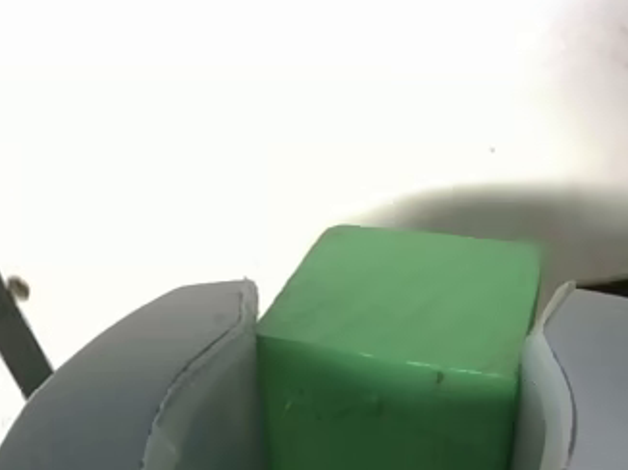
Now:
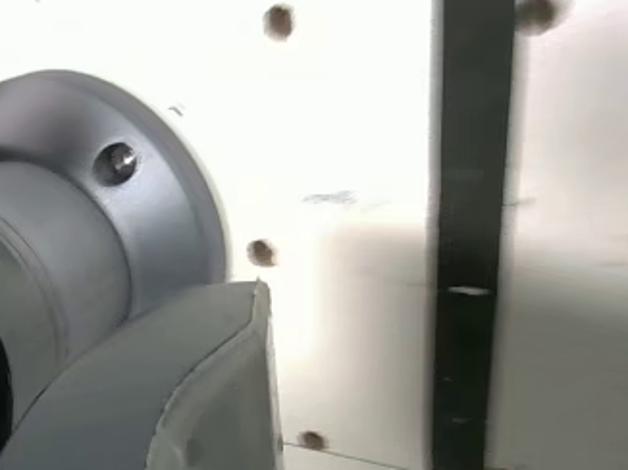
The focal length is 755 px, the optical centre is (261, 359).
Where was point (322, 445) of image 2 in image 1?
out of view
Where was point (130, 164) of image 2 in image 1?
out of view
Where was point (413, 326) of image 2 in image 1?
out of view
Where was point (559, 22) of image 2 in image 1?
[30, 293]
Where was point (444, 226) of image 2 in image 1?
hidden
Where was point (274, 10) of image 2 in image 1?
out of view
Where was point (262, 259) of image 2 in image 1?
out of view
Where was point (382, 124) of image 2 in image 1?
out of view
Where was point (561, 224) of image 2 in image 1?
hidden
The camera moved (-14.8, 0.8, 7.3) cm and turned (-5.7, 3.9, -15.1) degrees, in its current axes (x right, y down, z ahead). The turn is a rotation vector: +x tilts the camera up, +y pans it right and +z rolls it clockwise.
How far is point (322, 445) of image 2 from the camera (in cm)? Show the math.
Match in image 1: out of view, so can't triangulate
Estimated depth: about 26.1 cm
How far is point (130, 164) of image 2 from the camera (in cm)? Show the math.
Match in image 1: out of view, so can't triangulate
Estimated depth: about 21.8 cm
